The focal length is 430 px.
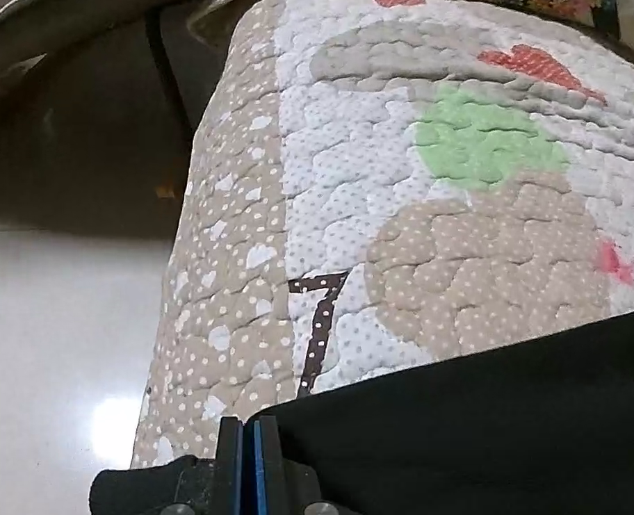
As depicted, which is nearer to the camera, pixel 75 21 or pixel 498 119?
pixel 498 119

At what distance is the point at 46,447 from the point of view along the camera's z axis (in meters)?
0.43

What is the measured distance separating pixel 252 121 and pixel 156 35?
0.36 metres

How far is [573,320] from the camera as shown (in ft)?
0.52

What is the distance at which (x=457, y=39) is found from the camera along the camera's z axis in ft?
0.90

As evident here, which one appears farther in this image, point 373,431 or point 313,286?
point 313,286

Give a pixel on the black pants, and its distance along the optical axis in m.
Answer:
[562,440], 0.116 m

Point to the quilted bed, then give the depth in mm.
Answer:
(492, 237), 181 mm

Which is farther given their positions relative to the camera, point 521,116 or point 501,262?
point 521,116

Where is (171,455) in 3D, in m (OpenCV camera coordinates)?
(-0.062, 0.085, 0.163)

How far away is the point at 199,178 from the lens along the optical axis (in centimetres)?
25.5

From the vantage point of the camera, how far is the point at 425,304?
16.4cm

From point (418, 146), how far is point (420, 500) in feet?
0.54

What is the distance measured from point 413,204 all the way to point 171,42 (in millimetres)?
450

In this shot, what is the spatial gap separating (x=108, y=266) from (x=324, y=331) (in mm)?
515

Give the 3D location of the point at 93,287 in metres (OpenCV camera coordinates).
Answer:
(-0.320, 0.037, 0.556)

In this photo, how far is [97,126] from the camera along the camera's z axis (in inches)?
29.42

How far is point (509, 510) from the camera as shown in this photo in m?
0.11

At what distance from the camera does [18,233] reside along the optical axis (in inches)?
23.75
